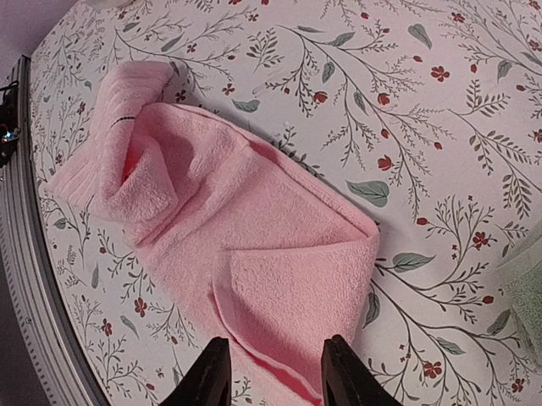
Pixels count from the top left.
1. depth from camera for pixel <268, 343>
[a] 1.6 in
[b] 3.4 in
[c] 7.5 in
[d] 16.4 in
c
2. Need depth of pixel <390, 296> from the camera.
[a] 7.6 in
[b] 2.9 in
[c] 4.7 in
a
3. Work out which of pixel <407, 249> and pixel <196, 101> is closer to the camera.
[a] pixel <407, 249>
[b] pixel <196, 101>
a
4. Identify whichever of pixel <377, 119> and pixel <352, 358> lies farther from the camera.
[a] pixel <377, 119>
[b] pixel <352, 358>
a
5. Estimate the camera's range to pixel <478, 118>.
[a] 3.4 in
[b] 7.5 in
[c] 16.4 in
b
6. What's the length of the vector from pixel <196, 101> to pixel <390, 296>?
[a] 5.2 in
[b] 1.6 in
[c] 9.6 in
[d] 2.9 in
c
